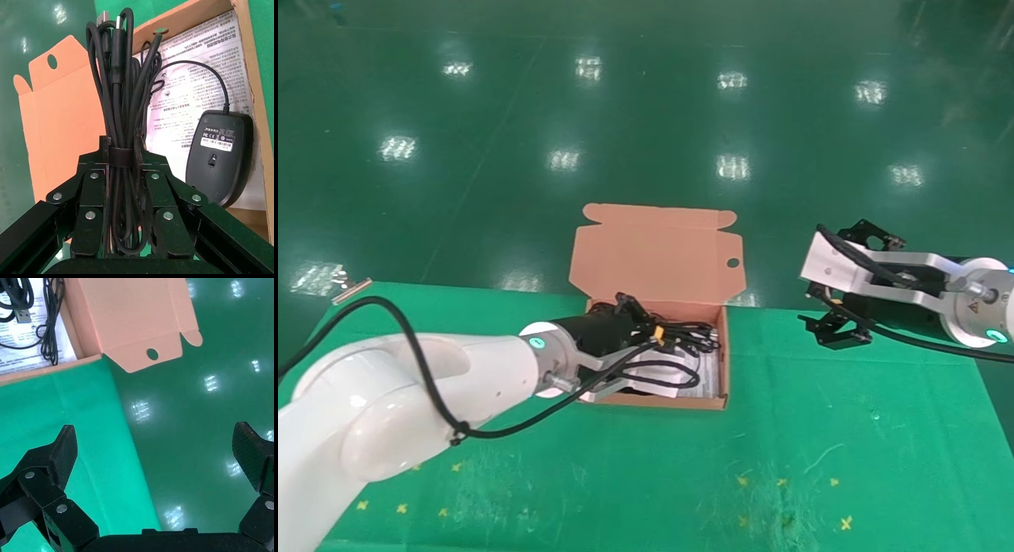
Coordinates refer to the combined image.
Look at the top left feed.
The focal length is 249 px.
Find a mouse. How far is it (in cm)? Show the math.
Pixel: (218, 154)
Endpoints: (190, 150), (250, 164)
Span in pixels = sqrt((250 - 190)^2 + (164 - 150)^2) = 62 px
True span: about 6.2 cm
Depth = focal length * true span / span in pixels = 249 * 6.2 / 62 = 24.9 cm
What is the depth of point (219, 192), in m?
0.26
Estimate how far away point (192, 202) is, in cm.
10.6
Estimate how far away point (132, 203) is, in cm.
15.4
